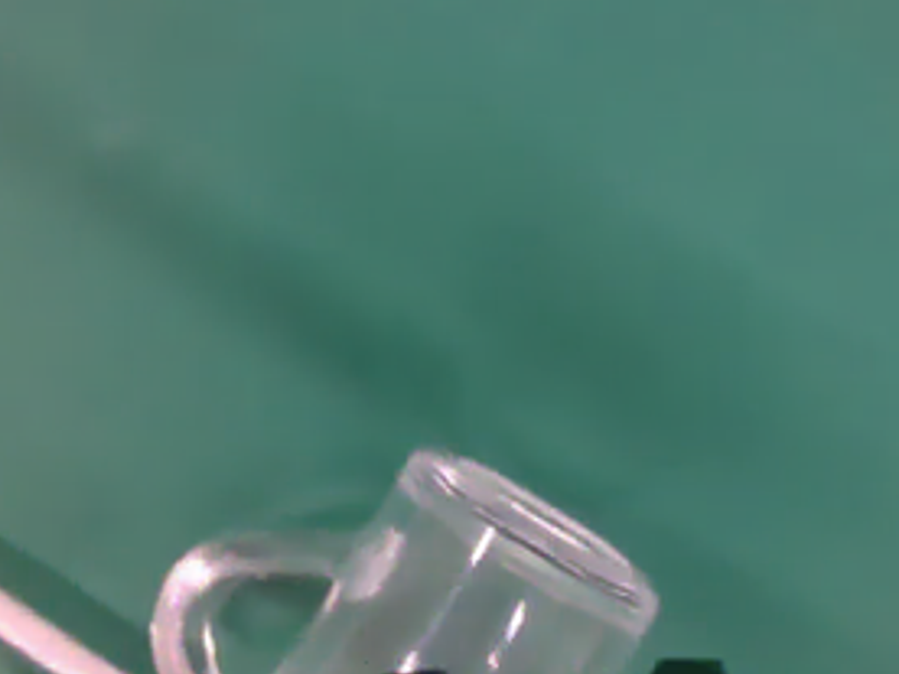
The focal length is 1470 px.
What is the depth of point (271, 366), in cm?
39.5
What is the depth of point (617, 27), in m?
0.377
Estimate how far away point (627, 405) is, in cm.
39.6
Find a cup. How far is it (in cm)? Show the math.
Location: (480, 594)
Opposite edges: (159, 608), (643, 579)
Size in pixels = √((643 − 159)² + (608 − 579)²) = 485 px
Real size ≈ 13.4 cm
Depth = focal length × real size / size in pixels = 1470 × 13.4 / 485 = 40.6 cm
